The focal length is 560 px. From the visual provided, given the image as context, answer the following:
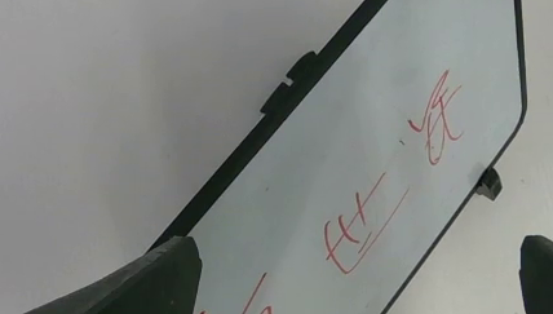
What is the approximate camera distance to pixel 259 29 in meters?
0.414

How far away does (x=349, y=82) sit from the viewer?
0.222m

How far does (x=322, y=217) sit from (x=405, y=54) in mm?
81

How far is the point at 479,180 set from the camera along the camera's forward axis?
1.245 ft

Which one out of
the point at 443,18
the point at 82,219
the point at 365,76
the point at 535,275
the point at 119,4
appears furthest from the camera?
the point at 119,4

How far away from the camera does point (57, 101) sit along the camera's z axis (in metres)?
0.397

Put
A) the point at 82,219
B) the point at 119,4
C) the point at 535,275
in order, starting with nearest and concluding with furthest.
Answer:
the point at 535,275 → the point at 82,219 → the point at 119,4

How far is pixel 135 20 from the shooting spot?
0.410 m

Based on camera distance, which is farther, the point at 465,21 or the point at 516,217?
the point at 516,217

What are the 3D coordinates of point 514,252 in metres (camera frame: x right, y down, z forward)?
(0.180, 0.072, 0.398)

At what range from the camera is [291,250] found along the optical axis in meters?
0.249

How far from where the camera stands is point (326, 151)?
0.232 m

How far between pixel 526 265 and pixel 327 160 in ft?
0.372

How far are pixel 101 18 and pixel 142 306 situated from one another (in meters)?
0.330

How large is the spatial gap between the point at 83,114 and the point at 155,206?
0.255 ft

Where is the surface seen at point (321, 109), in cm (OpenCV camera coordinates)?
(1.8, -1.8, 21.6)

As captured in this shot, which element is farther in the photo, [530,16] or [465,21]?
[530,16]

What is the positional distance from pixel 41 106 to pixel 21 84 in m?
0.020

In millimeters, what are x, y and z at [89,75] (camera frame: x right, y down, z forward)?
(-123, -54, 401)

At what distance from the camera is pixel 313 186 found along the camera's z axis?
238mm

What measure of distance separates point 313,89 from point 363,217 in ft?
0.323

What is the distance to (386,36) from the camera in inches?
8.83
